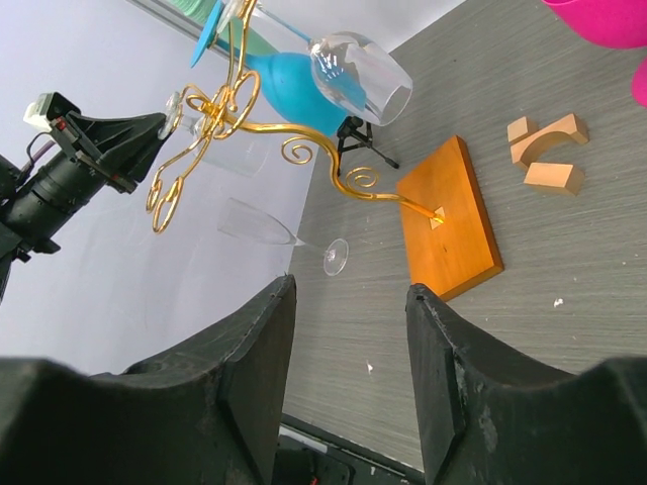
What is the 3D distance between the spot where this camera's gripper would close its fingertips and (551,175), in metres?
0.37

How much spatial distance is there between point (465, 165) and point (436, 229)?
9.1 cm

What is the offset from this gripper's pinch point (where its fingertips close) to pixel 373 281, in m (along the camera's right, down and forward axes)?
(0.068, 0.041, 0.508)

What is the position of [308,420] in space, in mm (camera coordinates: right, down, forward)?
(-21, 276, 678)

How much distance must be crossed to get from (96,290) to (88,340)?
0.09 metres

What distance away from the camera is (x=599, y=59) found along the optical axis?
1.480 feet

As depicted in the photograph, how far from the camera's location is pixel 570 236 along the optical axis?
413 mm

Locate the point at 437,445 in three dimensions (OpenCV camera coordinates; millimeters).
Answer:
(23, 41, 85)

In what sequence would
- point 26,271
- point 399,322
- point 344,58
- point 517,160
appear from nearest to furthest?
point 344,58 < point 517,160 < point 399,322 < point 26,271

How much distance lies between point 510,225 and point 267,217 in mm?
375

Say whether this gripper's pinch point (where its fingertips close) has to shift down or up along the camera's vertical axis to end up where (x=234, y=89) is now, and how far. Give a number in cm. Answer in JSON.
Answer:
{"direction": "up", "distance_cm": 15.5}

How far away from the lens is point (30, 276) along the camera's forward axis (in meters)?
0.74

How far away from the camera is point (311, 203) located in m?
0.92

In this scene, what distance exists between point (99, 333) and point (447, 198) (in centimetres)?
63.0

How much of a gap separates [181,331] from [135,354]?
86mm

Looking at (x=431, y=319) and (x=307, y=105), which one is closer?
(x=431, y=319)

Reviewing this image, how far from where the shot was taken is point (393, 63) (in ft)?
1.37

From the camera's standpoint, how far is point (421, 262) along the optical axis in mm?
556

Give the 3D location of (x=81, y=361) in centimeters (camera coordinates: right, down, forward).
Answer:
(-40.6, 20.0, 76.4)

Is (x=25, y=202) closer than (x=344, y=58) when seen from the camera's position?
No

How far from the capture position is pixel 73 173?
19.35 inches

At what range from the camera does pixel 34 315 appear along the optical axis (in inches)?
29.00

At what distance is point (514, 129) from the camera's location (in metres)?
0.49

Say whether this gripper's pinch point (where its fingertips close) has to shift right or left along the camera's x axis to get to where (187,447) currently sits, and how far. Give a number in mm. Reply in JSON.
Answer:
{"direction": "left", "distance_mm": 27}

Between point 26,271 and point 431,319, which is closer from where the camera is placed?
point 431,319

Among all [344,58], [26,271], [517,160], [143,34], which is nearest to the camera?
[344,58]

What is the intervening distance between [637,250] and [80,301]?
2.649 ft
